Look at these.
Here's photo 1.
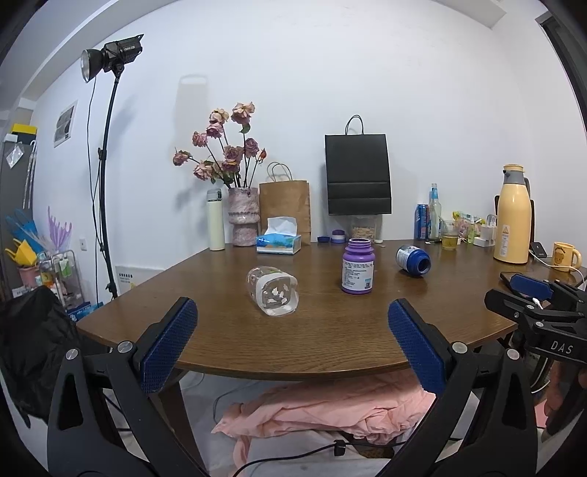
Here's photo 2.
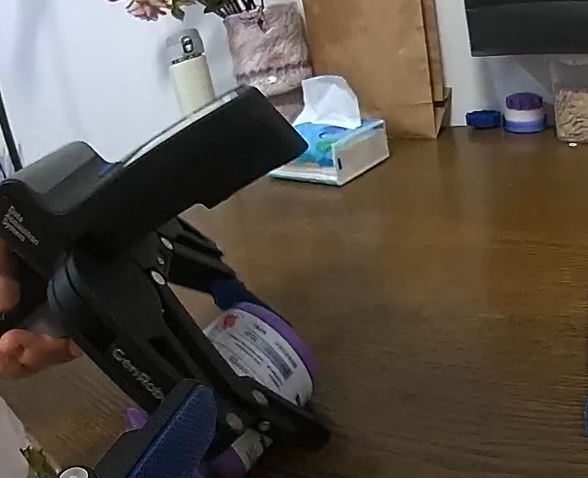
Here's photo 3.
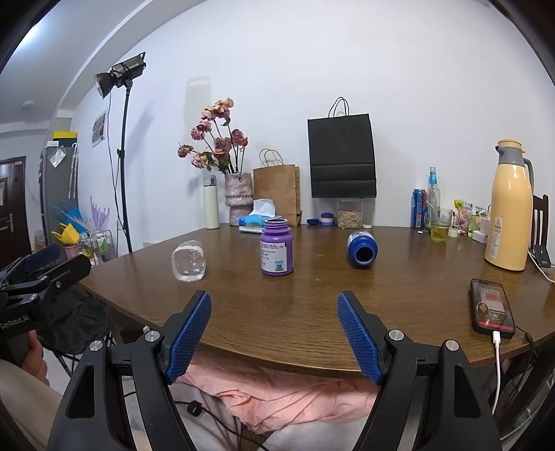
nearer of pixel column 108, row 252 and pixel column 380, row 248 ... pixel column 380, row 248
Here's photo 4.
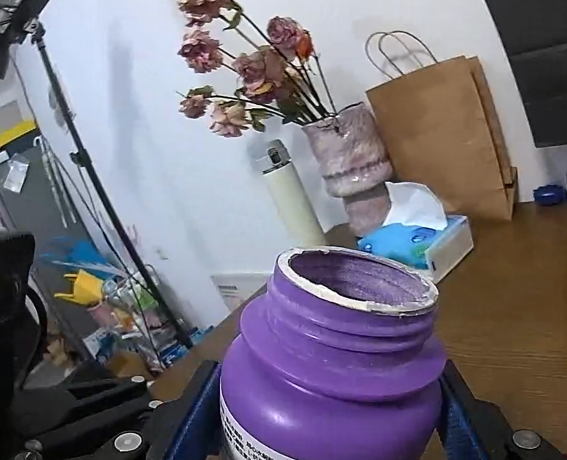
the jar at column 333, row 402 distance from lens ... 77 millimetres
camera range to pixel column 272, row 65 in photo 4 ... 573 millimetres
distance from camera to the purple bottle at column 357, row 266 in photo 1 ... 397 millimetres
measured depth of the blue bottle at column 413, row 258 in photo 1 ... 466 millimetres
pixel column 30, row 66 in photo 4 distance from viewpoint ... 2012 millimetres
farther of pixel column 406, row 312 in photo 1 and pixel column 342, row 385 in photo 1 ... pixel column 342, row 385 in photo 1
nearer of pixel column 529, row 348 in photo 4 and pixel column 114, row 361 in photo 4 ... pixel column 529, row 348 in photo 4
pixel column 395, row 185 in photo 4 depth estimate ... 538 millimetres
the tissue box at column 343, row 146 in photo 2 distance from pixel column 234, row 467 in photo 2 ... 399 millimetres
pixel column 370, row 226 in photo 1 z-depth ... 913 millimetres
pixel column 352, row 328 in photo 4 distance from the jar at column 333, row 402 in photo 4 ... 17 millimetres
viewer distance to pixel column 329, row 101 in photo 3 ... 799 millimetres
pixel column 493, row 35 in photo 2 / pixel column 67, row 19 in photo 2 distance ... 1189 millimetres
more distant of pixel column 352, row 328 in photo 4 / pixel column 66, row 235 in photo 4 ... pixel column 66, row 235 in photo 4
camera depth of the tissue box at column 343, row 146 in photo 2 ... 506 millimetres
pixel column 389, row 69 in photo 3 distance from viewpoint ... 653 millimetres
